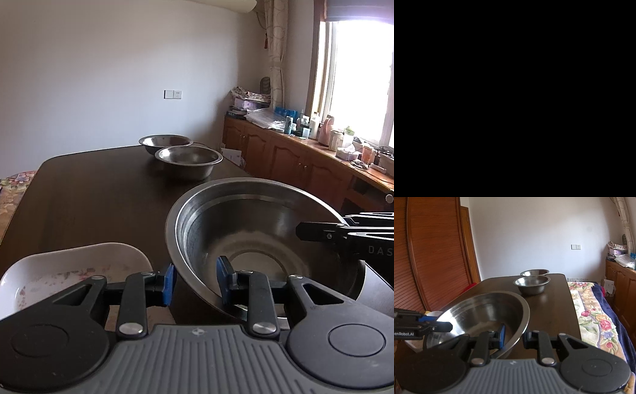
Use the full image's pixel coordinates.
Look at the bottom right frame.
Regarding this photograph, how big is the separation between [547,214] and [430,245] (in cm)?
165.6

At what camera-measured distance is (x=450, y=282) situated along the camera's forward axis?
3.443ft

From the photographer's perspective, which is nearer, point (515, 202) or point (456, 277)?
point (456, 277)

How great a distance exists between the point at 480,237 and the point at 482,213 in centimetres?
47.8

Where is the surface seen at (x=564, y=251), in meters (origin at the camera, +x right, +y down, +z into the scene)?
(0.781, -0.697, 1.677)

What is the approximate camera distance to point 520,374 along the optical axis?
49 mm

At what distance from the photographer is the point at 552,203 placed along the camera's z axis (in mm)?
1399

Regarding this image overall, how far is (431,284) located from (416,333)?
92.9cm

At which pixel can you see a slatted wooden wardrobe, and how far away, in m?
(423,256), 0.747 m

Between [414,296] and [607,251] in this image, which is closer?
[414,296]

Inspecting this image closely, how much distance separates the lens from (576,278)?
1.785 meters

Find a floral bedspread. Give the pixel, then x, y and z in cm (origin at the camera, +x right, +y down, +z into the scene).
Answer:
[596,318], at (53.0, 14.2, 63.2)

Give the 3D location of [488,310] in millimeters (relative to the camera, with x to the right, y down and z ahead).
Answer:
(-43, 24, 190)

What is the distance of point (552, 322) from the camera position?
0.833ft

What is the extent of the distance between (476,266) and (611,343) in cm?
214.8

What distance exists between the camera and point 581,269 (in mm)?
1694

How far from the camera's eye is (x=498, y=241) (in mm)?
1926

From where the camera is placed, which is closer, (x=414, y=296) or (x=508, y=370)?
(x=508, y=370)

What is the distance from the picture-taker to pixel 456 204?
3.214 ft
